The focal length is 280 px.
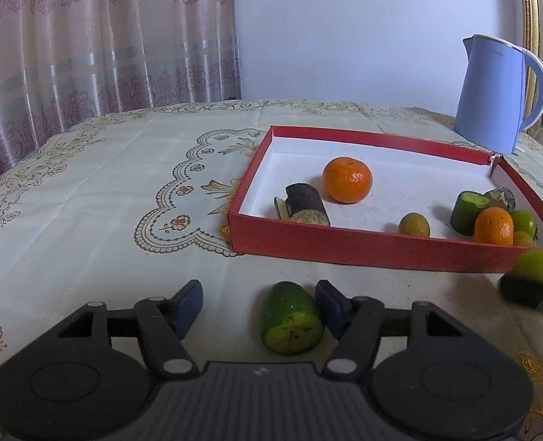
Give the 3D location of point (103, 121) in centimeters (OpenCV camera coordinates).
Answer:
(-37.8, -22.4, 52.2)

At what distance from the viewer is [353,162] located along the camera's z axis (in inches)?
9.09

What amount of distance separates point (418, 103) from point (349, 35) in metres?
0.396

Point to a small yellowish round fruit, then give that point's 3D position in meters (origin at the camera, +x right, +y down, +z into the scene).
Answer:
(414,225), at (0.102, 0.004, 0.182)

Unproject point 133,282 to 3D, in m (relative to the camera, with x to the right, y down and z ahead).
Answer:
(-0.093, 0.042, 0.170)

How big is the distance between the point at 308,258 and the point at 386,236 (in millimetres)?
54

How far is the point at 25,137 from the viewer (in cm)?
49.2

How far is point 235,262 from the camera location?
0.188 metres

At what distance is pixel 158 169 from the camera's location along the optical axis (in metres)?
0.305

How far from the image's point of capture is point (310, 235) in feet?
0.563

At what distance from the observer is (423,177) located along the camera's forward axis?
28.4 centimetres

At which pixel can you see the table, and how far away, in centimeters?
(80, 205), 24.7 centimeters

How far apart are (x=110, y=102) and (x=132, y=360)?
0.949 metres

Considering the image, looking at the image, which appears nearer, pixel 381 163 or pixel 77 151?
pixel 381 163

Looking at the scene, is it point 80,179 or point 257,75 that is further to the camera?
point 257,75

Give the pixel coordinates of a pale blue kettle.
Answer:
(493, 93)

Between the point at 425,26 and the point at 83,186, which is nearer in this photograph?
the point at 83,186

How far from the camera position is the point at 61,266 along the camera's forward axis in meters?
0.176

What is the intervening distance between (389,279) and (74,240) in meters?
0.255

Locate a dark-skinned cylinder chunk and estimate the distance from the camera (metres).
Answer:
(306,205), 0.183 metres

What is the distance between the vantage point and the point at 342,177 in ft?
0.735

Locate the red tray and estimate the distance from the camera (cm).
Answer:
(362, 247), 17.0 cm
